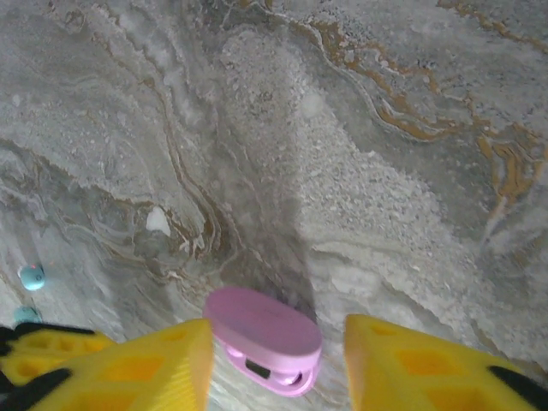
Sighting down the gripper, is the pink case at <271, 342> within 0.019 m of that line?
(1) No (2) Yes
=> (1)
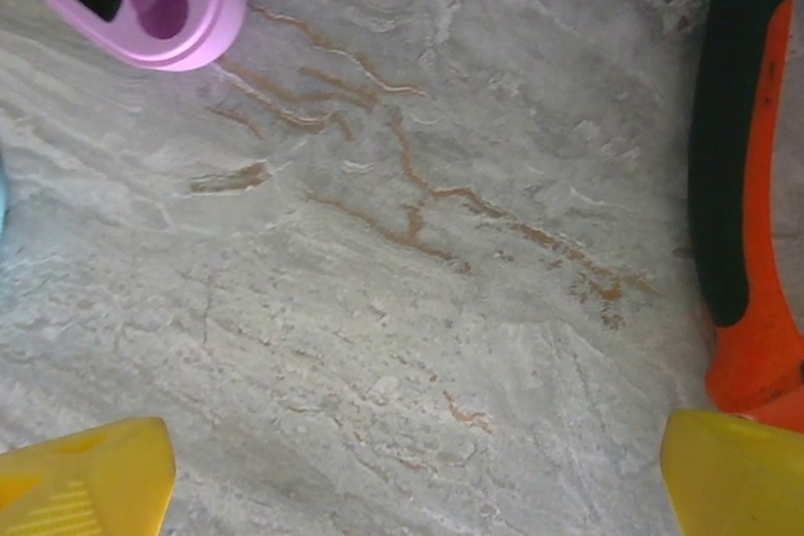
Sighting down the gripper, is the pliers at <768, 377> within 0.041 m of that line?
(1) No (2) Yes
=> (1)
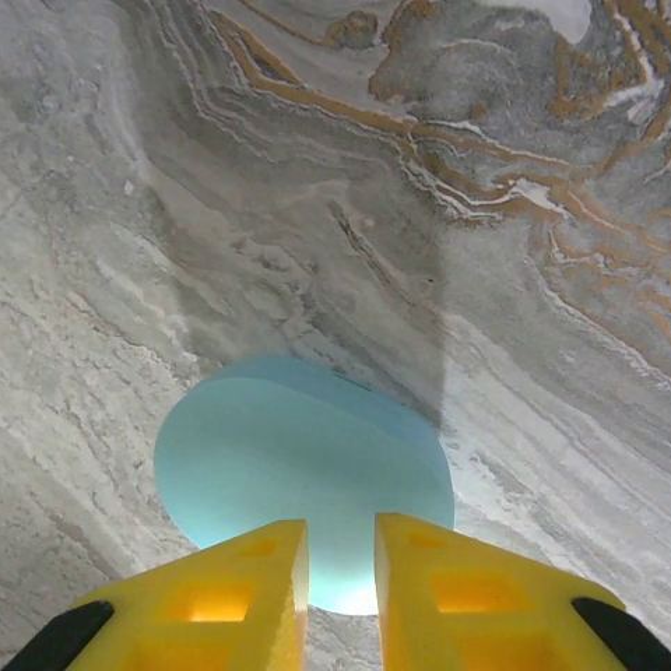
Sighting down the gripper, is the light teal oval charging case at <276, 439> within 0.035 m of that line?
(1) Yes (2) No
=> (1)
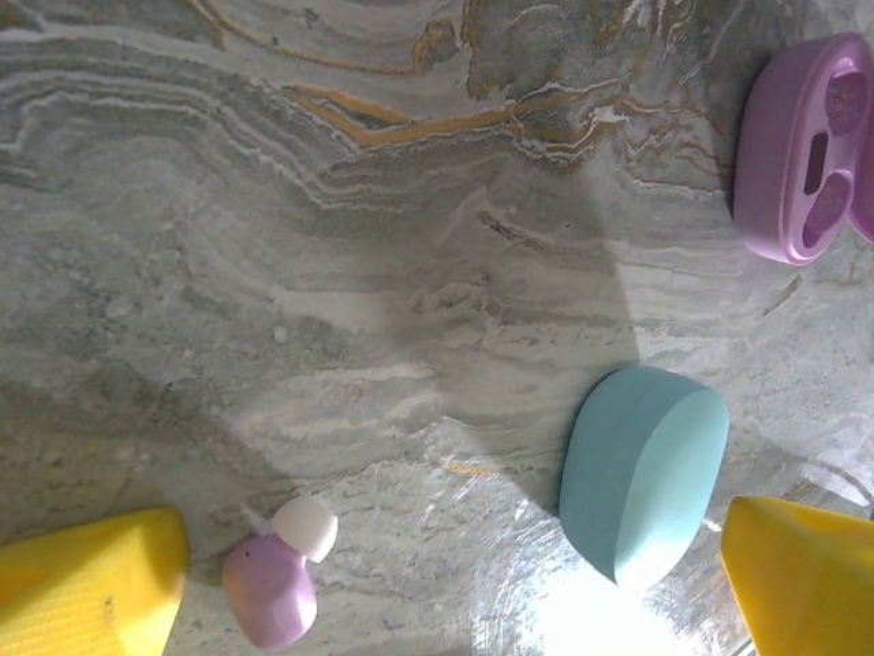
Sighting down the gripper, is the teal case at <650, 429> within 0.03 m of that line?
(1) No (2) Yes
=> (1)
